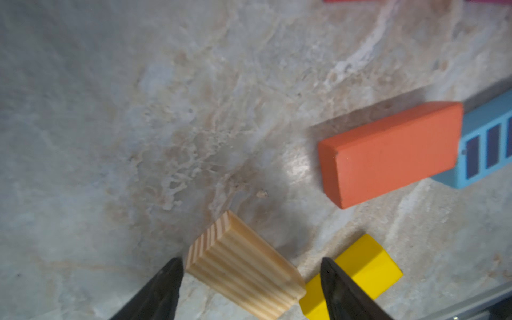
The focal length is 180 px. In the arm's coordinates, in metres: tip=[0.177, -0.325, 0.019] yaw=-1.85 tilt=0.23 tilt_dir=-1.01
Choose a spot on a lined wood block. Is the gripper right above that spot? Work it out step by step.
Lined wood block: pixel (232, 260)
Spot straight below the gripper: (252, 264)
Gap right in the picture ≈ -0.011 m
Gap up in the picture ≈ 0.012 m
Picture right, in the arm's axes = (cos(yaw), sin(yaw)) = (cos(-1.85), sin(-1.85)) = (-0.276, -0.961)
Picture up, in the arm's axes = (-sin(yaw), cos(yaw)) = (0.961, -0.276)
Move = gap right × picture right + gap up × picture up = -0.011 × (-0.276, -0.961) + 0.012 × (0.961, -0.276) = (0.015, 0.007) m
New position = tip + move = (0.177, -0.325) + (0.015, 0.007) = (0.192, -0.318) m
Distance to move = √(0.015² + 0.007²) = 0.017 m
Lined up (within 0.02 m)? 0.017 < 0.02, so yes
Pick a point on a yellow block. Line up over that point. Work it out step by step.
Yellow block: pixel (365, 260)
Spot straight below the gripper: (252, 264)
Gap right in the picture ≈ 0.063 m
Gap up in the picture ≈ -0.002 m
Picture right, in the arm's axes = (cos(yaw), sin(yaw)) = (cos(-1.85), sin(-1.85)) = (-0.276, -0.961)
Picture up, in the arm's axes = (-sin(yaw), cos(yaw)) = (0.961, -0.276)
Move = gap right × picture right + gap up × picture up = 0.063 × (-0.276, -0.961) + (-0.002) × (0.961, -0.276) = (-0.019, -0.060) m
New position = tip + move = (0.177, -0.325) + (-0.019, -0.060) = (0.158, -0.385) m
Distance to move = √((-0.019)² + (-0.060)²) = 0.063 m
Already lined up (within 0.02 m)? 0.063 ≥ 0.02, so no
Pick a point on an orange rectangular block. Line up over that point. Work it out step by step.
Orange rectangular block: pixel (400, 149)
Spot straight below the gripper: (252, 264)
Gap right in the picture ≈ 0.064 m
Gap up in the picture ≈ 0.059 m
Picture right, in the arm's axes = (cos(yaw), sin(yaw)) = (cos(-1.85), sin(-1.85)) = (-0.276, -0.961)
Picture up, in the arm's axes = (-sin(yaw), cos(yaw)) = (0.961, -0.276)
Move = gap right × picture right + gap up × picture up = 0.064 × (-0.276, -0.961) + 0.059 × (0.961, -0.276) = (0.039, -0.078) m
New position = tip + move = (0.177, -0.325) + (0.039, -0.078) = (0.216, -0.403) m
Distance to move = √(0.039² + (-0.078)²) = 0.087 m
Already lined up (within 0.02 m)? 0.087 ≥ 0.02, so no
